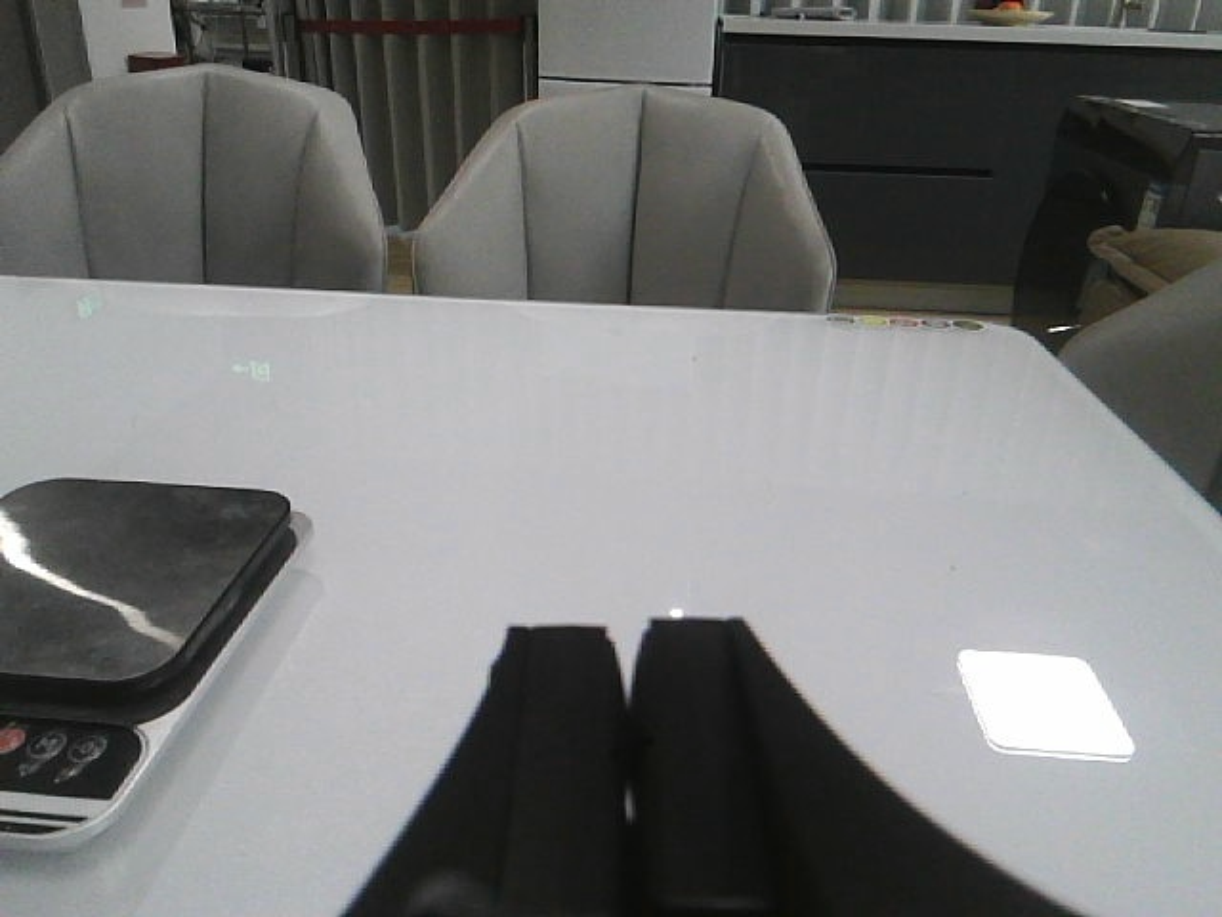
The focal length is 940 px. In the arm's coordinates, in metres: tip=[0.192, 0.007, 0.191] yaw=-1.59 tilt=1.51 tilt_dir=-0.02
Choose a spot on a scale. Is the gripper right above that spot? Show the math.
Scale: at (134, 581)
Where the gripper would land: (629, 694)
Gap right in the picture ≈ -0.199 m
Gap up in the picture ≈ 0.233 m
Picture right, in the arm's axes = (cos(yaw), sin(yaw)) = (cos(-1.59), sin(-1.59)) = (-0.019, -1.000)
Picture up, in the arm's axes = (-sin(yaw), cos(yaw)) = (1.000, -0.019)
Move = gap right × picture right + gap up × picture up = -0.199 × (-0.019, -1.000) + 0.233 × (1.000, -0.019) = (0.237, 0.195) m
Target = tip + move = (0.192, 0.007) + (0.237, 0.195) = (0.429, 0.202) m
Length of the move = √(0.237² + 0.195²) = 0.307 m
Lined up (within 0.02 m)? 0.307 ≥ 0.02, so no
